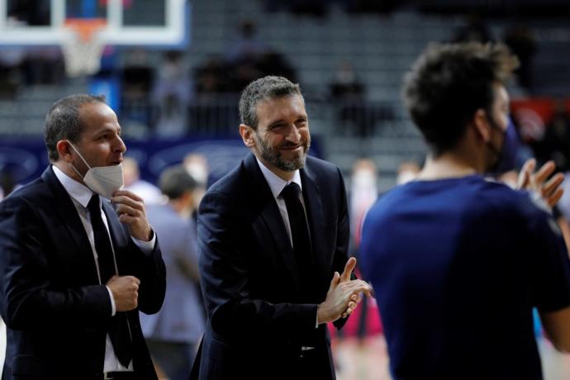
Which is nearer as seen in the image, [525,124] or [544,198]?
[544,198]

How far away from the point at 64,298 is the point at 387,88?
16.0m

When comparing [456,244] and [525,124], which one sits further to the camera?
[525,124]

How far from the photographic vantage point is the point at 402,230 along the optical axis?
8.15 feet

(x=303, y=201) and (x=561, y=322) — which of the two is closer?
(x=561, y=322)

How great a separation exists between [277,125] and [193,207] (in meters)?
3.87

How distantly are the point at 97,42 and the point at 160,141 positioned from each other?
2.16m

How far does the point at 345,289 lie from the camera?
3.18m

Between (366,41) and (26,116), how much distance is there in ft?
24.0

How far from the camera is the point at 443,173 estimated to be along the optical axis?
96.9 inches

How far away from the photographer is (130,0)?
13.2 meters

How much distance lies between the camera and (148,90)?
16031mm

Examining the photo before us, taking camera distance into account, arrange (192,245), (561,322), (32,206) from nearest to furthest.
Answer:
(561,322)
(32,206)
(192,245)

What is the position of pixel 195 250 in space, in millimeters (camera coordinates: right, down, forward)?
(-587, 397, 5805)

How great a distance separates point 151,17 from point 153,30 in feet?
0.59

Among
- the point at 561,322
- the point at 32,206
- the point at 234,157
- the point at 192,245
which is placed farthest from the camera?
the point at 234,157

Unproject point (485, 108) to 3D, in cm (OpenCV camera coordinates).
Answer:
(54, -22, 241)

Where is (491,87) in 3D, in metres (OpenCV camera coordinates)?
(0.56, -0.28, 2.42)

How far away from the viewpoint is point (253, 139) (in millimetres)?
3424

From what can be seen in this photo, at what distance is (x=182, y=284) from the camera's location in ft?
19.3

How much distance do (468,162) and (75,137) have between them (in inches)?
59.6

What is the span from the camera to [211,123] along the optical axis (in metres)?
15.5

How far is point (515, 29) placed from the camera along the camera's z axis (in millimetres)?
17250
